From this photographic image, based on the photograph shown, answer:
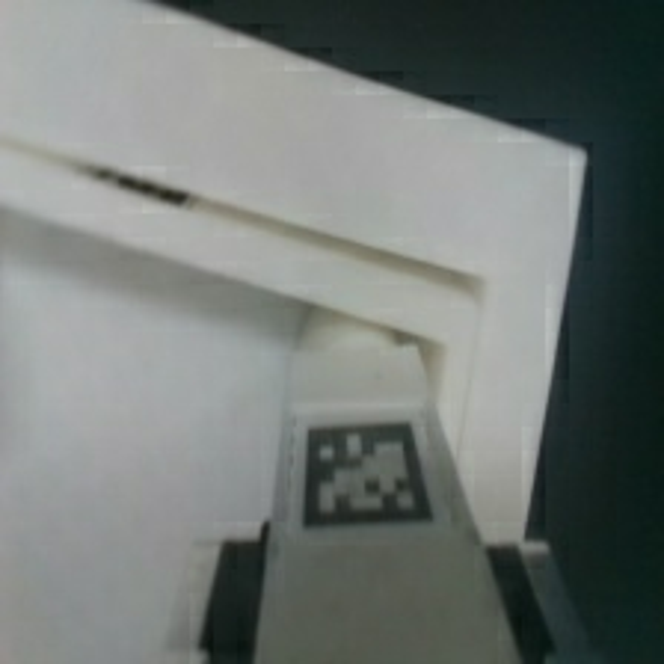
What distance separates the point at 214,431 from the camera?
139 millimetres

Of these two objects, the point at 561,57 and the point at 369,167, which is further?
the point at 561,57

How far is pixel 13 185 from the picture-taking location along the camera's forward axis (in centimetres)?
10.0

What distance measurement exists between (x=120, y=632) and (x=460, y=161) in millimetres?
129

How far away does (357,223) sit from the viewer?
0.107 meters

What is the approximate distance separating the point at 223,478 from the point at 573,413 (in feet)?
0.362

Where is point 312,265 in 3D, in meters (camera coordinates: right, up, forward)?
(-0.006, 0.008, 0.108)

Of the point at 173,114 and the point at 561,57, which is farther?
the point at 561,57

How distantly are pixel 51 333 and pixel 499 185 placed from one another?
0.121 meters

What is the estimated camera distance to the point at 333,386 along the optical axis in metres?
0.092

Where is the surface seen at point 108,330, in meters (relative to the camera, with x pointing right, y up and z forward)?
(-0.064, -0.001, 0.132)

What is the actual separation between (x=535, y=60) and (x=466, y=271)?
0.047 meters

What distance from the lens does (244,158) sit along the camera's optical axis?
0.103 meters

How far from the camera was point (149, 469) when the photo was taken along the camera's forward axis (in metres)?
0.140

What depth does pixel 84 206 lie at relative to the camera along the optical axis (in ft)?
0.334

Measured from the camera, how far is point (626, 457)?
154mm

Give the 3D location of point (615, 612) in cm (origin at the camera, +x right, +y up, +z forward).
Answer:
(9.7, -5.6, 16.4)

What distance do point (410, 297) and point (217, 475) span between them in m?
0.068

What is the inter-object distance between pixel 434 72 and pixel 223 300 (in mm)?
69

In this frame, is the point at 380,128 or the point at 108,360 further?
the point at 108,360

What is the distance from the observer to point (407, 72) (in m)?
0.128
